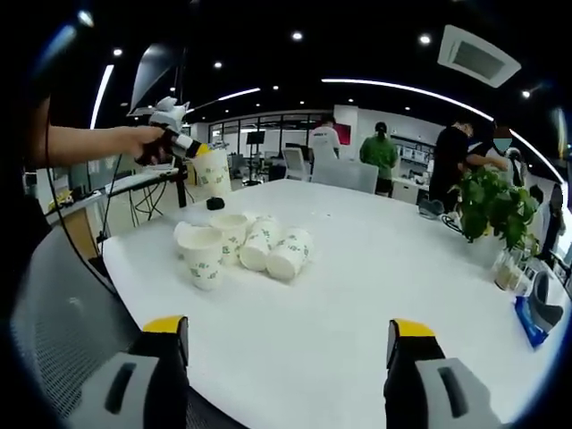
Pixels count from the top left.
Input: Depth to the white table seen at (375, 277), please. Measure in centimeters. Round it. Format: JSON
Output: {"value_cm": 33}
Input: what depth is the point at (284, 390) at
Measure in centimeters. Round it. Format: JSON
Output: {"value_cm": 14}
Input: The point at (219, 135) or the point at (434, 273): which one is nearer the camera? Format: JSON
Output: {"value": "point at (434, 273)"}
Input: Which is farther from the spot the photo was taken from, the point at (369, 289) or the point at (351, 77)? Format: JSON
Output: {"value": "point at (351, 77)"}
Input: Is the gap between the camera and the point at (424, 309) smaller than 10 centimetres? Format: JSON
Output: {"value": false}
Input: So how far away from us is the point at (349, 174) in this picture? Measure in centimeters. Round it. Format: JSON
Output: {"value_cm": 114}
